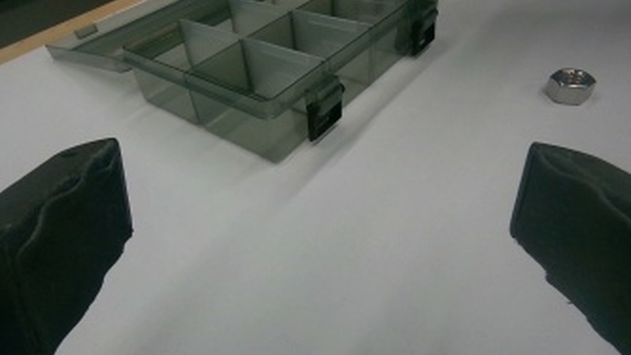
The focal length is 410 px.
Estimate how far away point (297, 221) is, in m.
0.190
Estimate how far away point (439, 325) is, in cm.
14.6
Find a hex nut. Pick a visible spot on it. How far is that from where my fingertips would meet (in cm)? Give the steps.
Where the fingertips would meet: pixel (309, 156), depth ~ 10.8 cm
Hex nut: pixel (569, 84), depth ~ 23.6 cm
Ahead = object depth - fingertip depth = 23.6 - 10.8 = 12.8 cm
Right of the fingertips ~ 15.7 cm
Down from the fingertips ~ -4.8 cm
Distance = sqrt(ahead**2 + right**2 + down**2) = sqrt(12.8**2 + 15.7**2 + (-4.8)**2) = 20.8 cm
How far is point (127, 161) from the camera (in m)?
0.239
